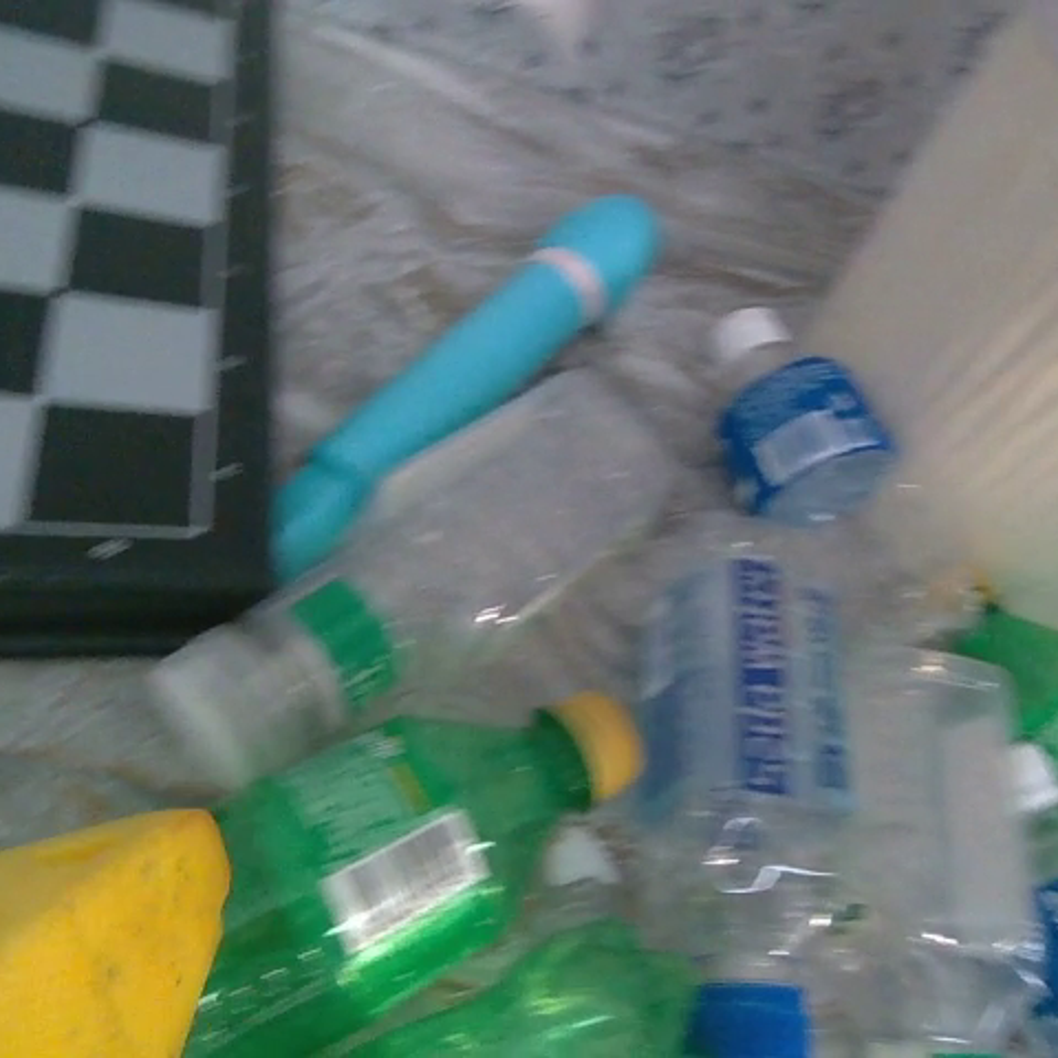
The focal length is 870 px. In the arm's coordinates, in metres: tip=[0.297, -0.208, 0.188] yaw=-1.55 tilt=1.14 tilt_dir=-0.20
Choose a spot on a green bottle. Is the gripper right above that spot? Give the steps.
Green bottle: at (400, 849)
Where the gripper would land: (404, 1012)
Gap right in the picture ~ -0.009 m
Gap up in the picture ~ 0.029 m
Picture right, in the arm's axes = (cos(yaw), sin(yaw)) = (cos(-1.55), sin(-1.55)) = (0.021, -1.000)
Picture up, in the arm's axes = (-sin(yaw), cos(yaw)) = (1.000, 0.021)
Move = gap right * picture right + gap up * picture up = -0.009 * (0.021, -1.000) + 0.029 * (1.000, 0.021) = (0.029, 0.010) m
New position = tip + move = (0.297, -0.208) + (0.029, 0.010) = (0.326, -0.198) m
Distance to move = sqrt(0.029**2 + 0.010**2) = 0.031 m
Lined up (within 0.02 m)? 0.031 >= 0.02, so no
